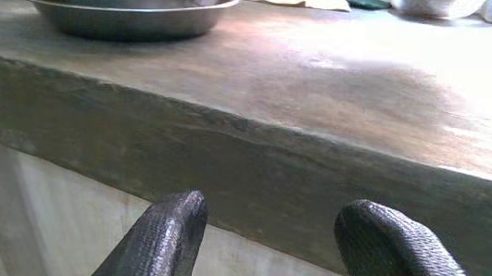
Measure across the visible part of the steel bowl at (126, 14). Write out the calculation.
Physical size ~ 13.7 cm
Edge pixels: (43, 15), (221, 14)
Size in pixels = sqrt((221 - 43)**2 + (15 - 14)**2) = 178 px
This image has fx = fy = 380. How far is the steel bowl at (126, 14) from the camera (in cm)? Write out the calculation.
Depth = focal length * physical size / size in pixels = 380 * 13.7 / 178 = 29.2 cm
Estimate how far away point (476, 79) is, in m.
0.273
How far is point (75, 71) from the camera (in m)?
0.226
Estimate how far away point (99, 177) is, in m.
0.255
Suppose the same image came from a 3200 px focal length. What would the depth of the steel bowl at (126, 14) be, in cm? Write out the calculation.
Depth = focal length * physical size / size in pixels = 3200 * 13.7 / 178 = 246.3 cm
